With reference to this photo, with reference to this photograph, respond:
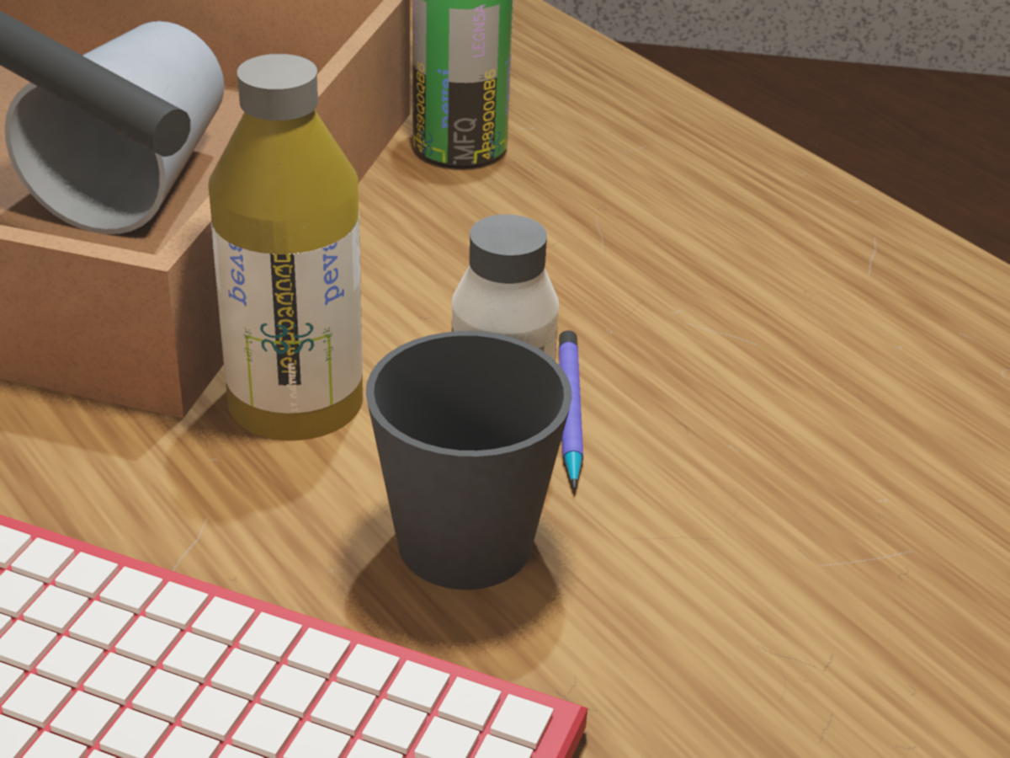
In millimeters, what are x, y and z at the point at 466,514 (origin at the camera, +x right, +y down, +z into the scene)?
(-14, 49, 559)

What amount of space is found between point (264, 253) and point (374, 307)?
0.142 meters

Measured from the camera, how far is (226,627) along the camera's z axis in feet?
1.797

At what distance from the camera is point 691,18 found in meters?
3.138

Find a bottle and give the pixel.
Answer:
(287, 259)

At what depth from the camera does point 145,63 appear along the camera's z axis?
762 mm

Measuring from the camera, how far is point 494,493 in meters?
0.553

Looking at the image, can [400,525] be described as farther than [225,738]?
Yes

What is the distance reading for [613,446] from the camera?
0.663 metres

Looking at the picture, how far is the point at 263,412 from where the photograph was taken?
0.651 m

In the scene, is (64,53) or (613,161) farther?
(613,161)

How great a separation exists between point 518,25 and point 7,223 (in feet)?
1.222

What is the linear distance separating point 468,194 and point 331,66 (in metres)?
0.103

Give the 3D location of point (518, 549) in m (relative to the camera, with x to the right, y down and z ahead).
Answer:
(0.005, 0.064, 0.586)

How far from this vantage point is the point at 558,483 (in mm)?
643

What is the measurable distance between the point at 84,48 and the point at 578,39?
0.305 m

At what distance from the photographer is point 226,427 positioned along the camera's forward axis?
26.15 inches
